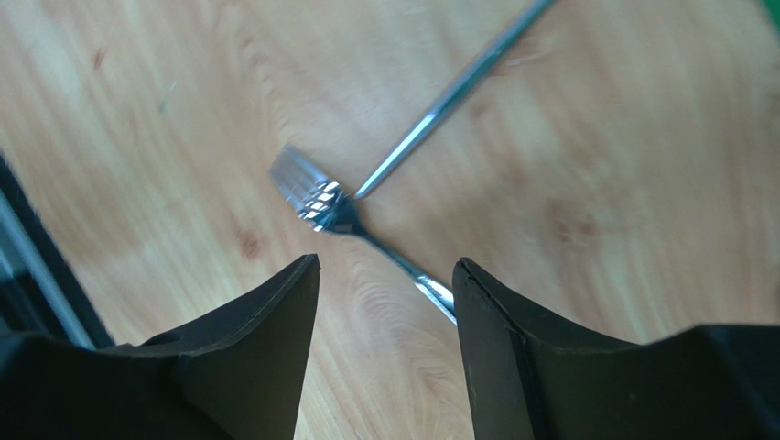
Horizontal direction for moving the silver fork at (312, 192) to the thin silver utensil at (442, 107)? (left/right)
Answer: Right.
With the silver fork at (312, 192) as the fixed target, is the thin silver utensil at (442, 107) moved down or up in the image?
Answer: Down.
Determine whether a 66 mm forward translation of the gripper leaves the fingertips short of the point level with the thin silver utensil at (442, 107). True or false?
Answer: True.
